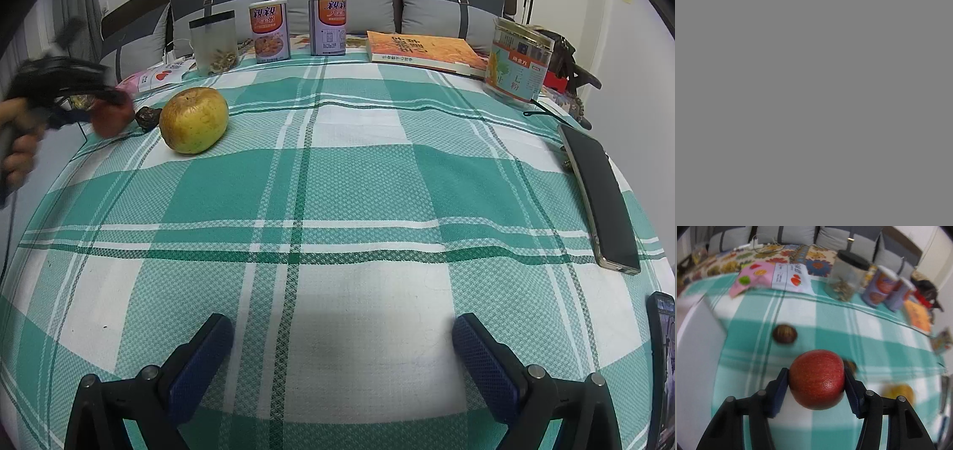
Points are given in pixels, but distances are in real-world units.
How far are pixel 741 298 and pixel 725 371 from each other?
17.5 cm

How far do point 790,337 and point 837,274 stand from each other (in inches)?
7.16

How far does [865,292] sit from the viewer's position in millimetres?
293

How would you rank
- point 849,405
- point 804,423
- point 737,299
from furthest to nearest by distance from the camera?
point 737,299, point 849,405, point 804,423

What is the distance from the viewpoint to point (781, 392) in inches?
3.09

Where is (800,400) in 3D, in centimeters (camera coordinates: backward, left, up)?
(-9.1, 1.3, -5.5)

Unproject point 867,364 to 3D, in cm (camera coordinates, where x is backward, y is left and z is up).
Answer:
(-20.1, -10.0, -5.1)

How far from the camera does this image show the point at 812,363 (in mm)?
95

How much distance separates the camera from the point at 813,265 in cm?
52.7

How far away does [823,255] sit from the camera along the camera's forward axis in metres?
0.660

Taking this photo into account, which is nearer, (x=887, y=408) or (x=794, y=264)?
(x=887, y=408)

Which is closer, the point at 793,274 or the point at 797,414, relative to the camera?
the point at 797,414

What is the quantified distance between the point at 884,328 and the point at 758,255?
0.807 metres

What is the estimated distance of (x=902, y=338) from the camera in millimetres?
267

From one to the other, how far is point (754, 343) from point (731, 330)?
0.208ft

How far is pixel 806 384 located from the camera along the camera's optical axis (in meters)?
0.087

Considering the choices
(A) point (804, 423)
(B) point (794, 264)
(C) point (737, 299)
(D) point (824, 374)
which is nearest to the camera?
(D) point (824, 374)

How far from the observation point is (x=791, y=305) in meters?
0.240

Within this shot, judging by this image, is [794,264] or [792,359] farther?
[794,264]

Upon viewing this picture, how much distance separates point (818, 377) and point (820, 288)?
0.858 ft

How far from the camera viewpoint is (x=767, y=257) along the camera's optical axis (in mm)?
528

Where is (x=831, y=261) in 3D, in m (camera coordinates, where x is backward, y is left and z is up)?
(-0.617, -0.109, 0.499)

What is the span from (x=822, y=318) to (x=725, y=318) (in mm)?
215
